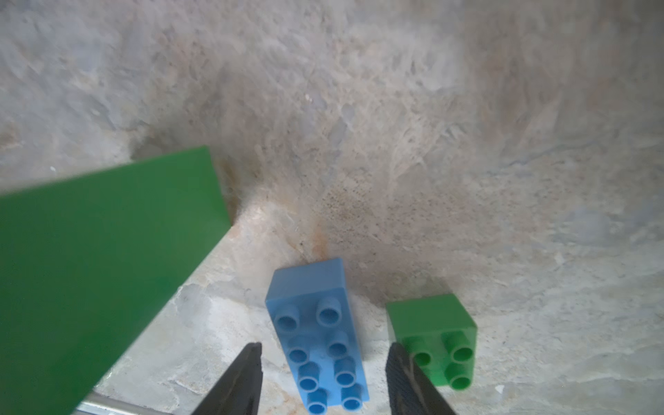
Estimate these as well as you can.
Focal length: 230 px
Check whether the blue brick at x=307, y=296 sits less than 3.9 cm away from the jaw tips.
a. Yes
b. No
a.
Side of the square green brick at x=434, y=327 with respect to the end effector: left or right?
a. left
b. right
b.
